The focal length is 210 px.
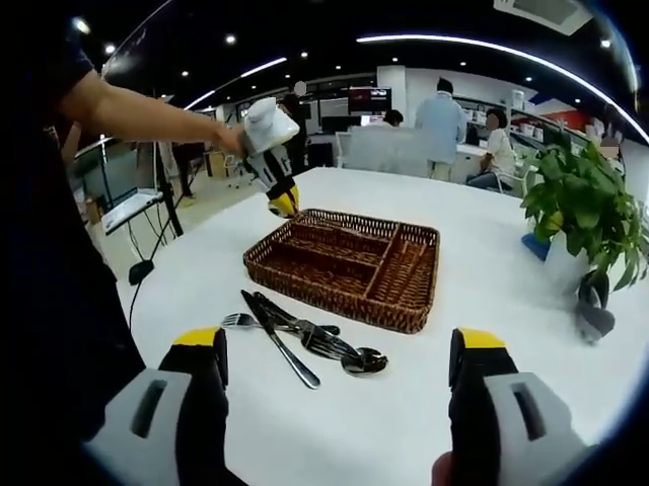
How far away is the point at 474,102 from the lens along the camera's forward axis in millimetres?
3305

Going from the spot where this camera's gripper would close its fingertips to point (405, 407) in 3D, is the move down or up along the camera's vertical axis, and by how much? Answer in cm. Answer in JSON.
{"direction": "down", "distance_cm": 15.1}

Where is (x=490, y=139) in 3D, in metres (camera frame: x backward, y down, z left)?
(-1.654, -1.026, -1.632)

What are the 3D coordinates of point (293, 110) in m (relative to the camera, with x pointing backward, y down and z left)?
(-2.307, -1.562, 0.523)

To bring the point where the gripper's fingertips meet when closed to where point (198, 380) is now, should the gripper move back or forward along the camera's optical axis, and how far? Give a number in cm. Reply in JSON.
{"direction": "back", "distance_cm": 7.2}

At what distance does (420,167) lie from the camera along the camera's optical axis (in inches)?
39.72

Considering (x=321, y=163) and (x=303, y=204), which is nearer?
(x=303, y=204)

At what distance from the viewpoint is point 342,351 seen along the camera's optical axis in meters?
0.261

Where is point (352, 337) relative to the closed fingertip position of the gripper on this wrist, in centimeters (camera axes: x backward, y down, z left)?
(-16.1, 9.4, -1.3)

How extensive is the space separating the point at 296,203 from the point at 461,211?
1.865ft

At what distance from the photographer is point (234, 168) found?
161.83 inches

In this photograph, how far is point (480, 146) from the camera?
12.066 ft

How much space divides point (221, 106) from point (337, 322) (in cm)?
692.0

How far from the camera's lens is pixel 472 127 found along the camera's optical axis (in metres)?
3.593

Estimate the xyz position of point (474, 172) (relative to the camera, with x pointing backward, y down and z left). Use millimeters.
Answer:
(-2114, -767, -1667)

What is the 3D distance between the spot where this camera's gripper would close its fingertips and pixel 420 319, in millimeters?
183

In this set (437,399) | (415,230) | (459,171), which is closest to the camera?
(437,399)

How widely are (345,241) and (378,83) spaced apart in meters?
5.622

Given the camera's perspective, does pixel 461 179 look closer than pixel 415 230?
No

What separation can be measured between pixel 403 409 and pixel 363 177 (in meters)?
0.964

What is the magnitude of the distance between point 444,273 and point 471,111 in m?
4.777

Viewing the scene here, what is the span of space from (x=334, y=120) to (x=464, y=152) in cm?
321.7

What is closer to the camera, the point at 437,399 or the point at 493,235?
the point at 437,399

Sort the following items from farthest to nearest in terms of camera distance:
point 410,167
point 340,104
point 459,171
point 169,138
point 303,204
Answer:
point 340,104, point 459,171, point 410,167, point 303,204, point 169,138

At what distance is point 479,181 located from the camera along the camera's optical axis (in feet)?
5.731

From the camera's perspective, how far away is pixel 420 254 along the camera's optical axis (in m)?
0.431

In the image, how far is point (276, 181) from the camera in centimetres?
33.8
